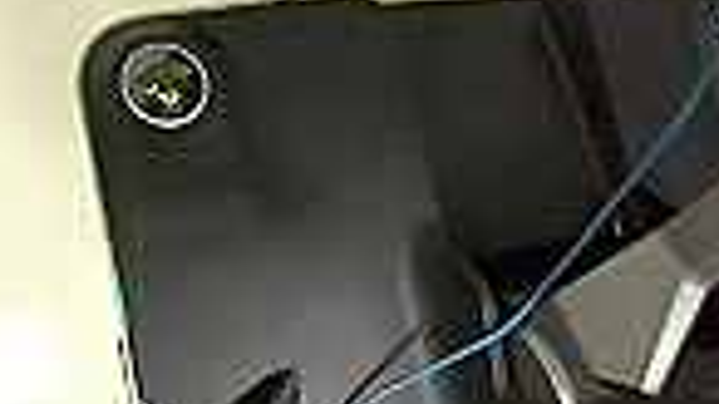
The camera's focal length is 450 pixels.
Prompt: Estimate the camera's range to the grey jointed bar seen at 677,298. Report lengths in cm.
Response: 20.4 centimeters

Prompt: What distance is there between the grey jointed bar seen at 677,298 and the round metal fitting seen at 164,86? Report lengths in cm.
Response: 30.6 centimeters

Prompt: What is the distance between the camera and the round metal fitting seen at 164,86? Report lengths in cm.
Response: 28.5 centimeters

